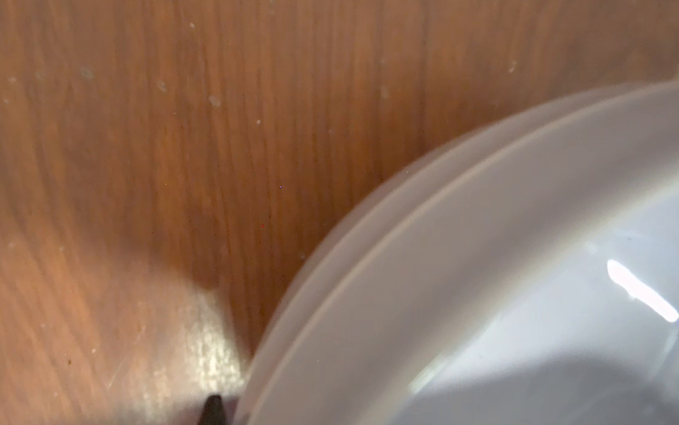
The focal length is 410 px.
In this picture, how far from the camera is point 27,335? Round it. Approximately 10 cm.
In this picture, how far from the camera is point 163,61? Round it. Approximately 9 cm.
In this picture, how far from the camera is point 559,42? Round it. Approximately 12 cm.
In this picture, how far from the camera is point 472,88? Round it. Approximately 12 cm.
In this picture, how far from the camera is point 476,33? Round it. Approximately 11 cm.
